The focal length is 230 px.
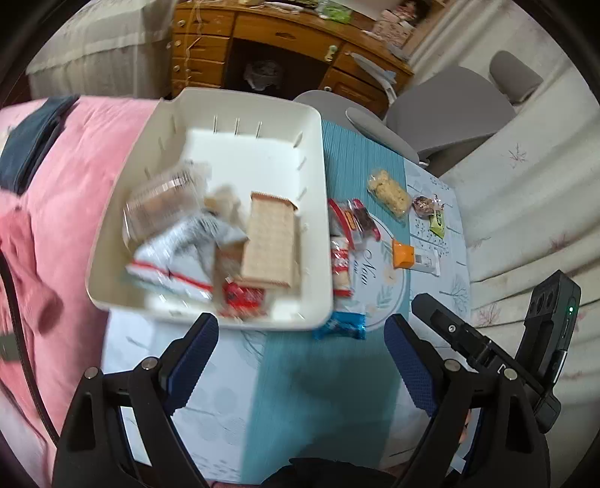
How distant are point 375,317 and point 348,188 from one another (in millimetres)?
222

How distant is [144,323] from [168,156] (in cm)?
24.9

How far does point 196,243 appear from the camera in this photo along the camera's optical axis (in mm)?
204

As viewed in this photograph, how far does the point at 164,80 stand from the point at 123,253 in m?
1.320

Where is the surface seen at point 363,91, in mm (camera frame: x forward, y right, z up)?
(875, 304, 771)

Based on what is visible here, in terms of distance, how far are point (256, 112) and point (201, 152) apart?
0.109 meters

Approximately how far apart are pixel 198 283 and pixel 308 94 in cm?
89.0

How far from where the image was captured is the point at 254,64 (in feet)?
3.531

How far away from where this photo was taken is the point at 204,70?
83.5cm

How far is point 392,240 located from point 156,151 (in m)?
0.406

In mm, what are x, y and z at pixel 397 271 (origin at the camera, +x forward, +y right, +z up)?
(369, 168, -30)

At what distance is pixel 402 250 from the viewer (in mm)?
363

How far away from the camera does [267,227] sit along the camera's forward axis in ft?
0.872

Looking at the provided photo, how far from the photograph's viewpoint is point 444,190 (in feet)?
1.681

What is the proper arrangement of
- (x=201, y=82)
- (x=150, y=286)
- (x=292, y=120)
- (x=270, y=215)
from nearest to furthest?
(x=150, y=286) → (x=270, y=215) → (x=292, y=120) → (x=201, y=82)

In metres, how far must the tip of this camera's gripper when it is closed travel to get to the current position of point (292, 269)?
0.125

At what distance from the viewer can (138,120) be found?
1.405 ft

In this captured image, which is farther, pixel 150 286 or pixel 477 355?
pixel 150 286

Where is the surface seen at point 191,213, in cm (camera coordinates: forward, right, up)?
(20.6, -10.5, 3.9)

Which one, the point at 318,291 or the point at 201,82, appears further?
the point at 201,82

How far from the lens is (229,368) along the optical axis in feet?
0.793

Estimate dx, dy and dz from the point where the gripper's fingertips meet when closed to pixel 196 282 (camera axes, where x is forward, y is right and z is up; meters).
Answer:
(0.070, -0.096, 0.008)

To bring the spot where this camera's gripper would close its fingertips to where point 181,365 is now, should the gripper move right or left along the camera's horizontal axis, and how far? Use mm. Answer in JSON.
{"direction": "left", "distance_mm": 43}

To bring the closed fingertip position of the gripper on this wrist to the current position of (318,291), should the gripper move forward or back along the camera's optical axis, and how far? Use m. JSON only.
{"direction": "forward", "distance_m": 0.116}

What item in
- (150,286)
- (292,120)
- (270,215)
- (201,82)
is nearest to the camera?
(150,286)

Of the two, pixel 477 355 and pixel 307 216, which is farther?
pixel 307 216

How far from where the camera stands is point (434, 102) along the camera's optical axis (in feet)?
1.885
